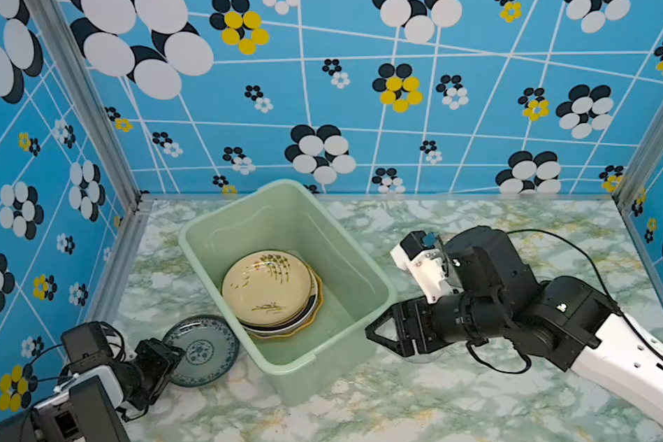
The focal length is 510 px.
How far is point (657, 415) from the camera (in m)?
0.463
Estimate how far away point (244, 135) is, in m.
1.134
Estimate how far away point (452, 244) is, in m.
0.577
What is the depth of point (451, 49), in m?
0.988
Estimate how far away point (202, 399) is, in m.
0.921
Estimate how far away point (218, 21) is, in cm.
94.2
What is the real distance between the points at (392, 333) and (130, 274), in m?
0.571
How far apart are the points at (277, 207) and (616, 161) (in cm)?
78.6
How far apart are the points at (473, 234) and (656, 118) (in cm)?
77.6
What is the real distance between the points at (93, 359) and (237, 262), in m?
0.353
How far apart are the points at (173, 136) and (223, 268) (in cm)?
34.0
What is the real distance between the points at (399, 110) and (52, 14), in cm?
66.8
